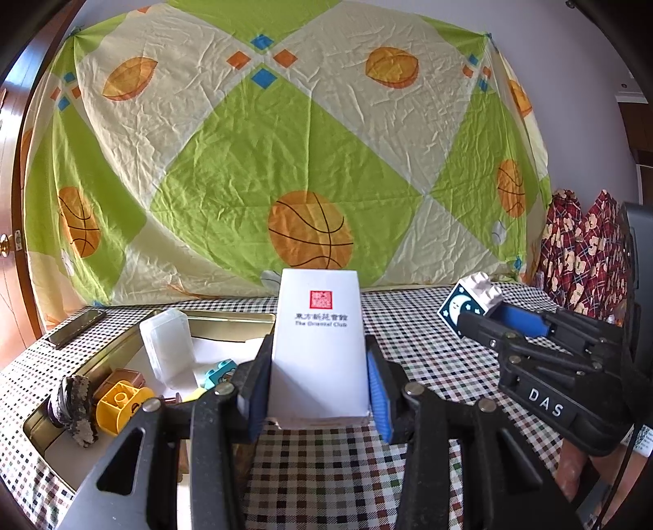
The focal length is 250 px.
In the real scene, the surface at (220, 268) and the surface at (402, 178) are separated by 0.392 metres, point to point.
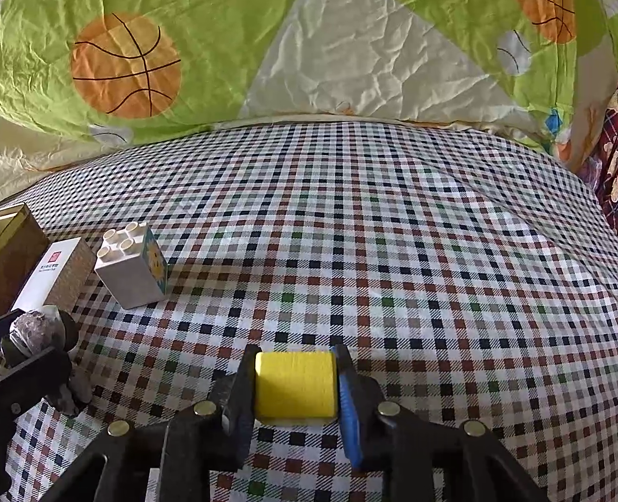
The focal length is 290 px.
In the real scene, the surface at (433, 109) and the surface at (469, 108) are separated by 0.052 metres, point to point.
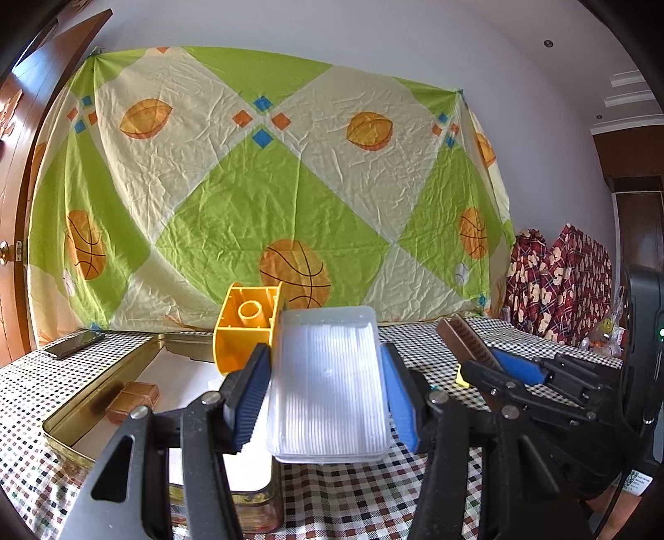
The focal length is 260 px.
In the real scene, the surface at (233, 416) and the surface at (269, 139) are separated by 0.558 metres, point to point.
